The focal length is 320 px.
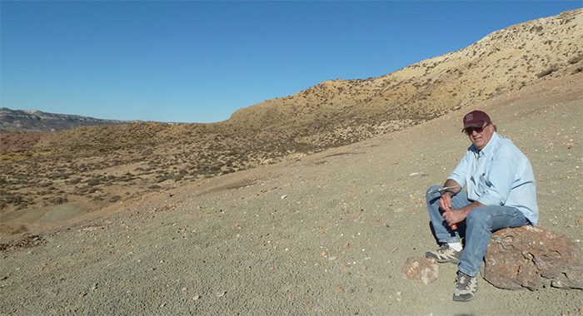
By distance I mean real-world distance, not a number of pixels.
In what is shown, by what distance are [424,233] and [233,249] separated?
314 centimetres

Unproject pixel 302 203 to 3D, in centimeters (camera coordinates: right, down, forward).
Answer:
(28, 115, 820)

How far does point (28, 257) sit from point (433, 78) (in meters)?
60.6

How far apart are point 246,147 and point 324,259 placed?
3341 centimetres

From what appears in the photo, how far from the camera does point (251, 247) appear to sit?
5664 mm

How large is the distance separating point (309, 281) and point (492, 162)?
2.62 m

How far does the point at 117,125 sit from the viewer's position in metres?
70.1

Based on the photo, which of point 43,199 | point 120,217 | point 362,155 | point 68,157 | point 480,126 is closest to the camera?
point 480,126

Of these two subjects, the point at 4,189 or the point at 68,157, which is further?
the point at 68,157

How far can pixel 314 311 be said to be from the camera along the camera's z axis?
3.65 meters

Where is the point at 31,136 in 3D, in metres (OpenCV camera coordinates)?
(-50.40, -4.11, 62.78)

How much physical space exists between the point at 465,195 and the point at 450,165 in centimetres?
556

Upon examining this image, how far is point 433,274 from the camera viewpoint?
152 inches

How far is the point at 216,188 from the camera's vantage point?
14281 millimetres

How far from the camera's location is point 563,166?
23.7 ft

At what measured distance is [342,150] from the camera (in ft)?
63.8

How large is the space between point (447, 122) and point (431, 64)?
53465 millimetres

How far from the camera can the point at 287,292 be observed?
13.3 ft

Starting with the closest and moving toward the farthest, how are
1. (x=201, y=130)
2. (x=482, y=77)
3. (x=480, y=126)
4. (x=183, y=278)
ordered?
1. (x=480, y=126)
2. (x=183, y=278)
3. (x=482, y=77)
4. (x=201, y=130)

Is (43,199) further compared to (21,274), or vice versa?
(43,199)

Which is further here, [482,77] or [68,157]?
[482,77]

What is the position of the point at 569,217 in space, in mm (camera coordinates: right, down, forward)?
(3975, 852, 4641)

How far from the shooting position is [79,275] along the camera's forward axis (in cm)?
525
